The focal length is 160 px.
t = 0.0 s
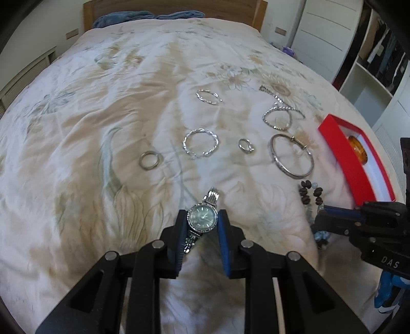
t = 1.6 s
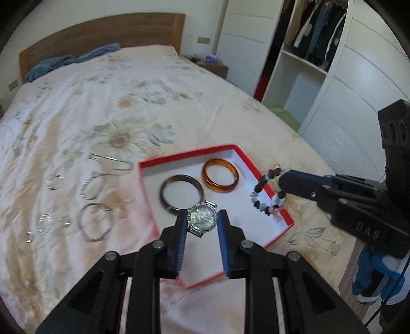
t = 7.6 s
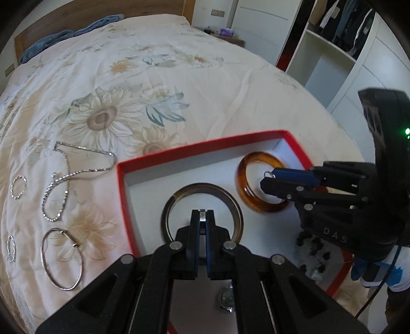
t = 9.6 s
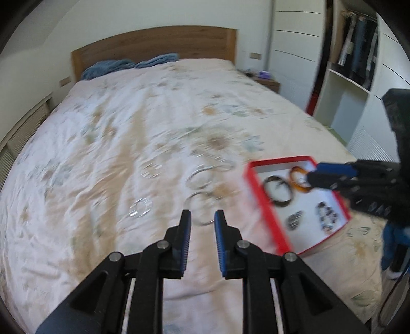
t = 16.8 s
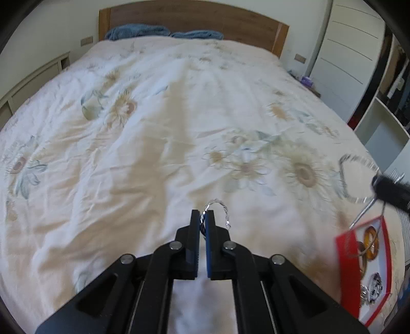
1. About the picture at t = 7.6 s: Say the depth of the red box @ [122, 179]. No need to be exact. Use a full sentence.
Looking through the camera, the red box @ [122, 179] is about 12 cm away.
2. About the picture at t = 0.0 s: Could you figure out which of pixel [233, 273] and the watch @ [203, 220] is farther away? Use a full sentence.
Of pixel [233, 273] and the watch @ [203, 220], the one farther from the camera is the watch @ [203, 220].
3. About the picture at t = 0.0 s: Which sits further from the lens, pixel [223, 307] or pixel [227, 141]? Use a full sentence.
Ranking pixel [227, 141] and pixel [223, 307] by depth, the farther comes out as pixel [227, 141].
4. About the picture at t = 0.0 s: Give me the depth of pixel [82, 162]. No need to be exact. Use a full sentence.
In camera coordinates, pixel [82, 162] has a depth of 12 cm.
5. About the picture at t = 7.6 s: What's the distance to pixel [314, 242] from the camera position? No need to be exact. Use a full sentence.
Pixel [314, 242] is at a depth of 14 cm.
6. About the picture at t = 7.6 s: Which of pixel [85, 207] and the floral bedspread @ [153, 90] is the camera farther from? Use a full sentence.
Between pixel [85, 207] and the floral bedspread @ [153, 90], the greater distance from the camera belongs to the floral bedspread @ [153, 90].
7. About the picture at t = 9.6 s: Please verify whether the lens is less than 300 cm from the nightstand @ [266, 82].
Yes
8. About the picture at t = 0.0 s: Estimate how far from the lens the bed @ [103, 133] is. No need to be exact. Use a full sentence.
The bed @ [103, 133] is at a depth of 14 cm.
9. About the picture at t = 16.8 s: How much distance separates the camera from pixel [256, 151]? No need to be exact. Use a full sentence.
In camera coordinates, pixel [256, 151] has a depth of 23 cm.
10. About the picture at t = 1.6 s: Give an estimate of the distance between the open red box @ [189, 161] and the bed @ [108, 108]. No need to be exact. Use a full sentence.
The segment joining the open red box @ [189, 161] and the bed @ [108, 108] has a length of 34 cm.
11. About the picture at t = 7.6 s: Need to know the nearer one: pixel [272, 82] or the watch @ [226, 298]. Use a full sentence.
Of pixel [272, 82] and the watch @ [226, 298], the lower depth value goes to the watch @ [226, 298].
